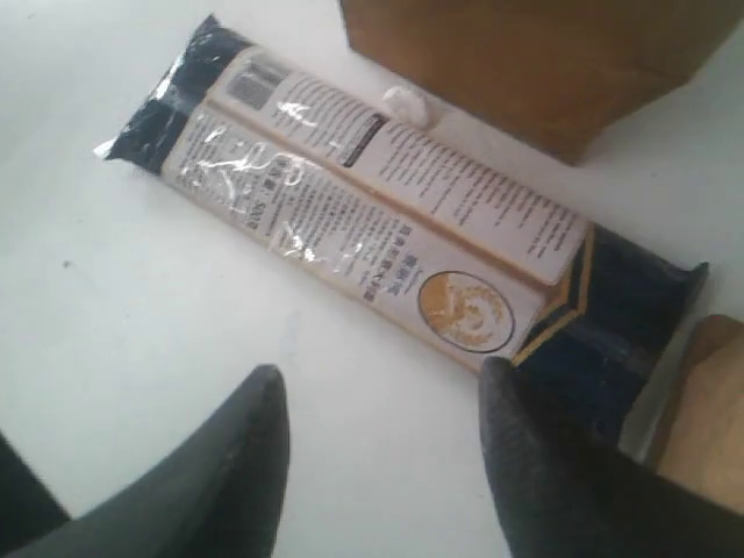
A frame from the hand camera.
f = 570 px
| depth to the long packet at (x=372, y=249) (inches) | 10.8 |
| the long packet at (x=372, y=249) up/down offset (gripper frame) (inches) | 0.8 down |
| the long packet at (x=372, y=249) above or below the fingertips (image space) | above |
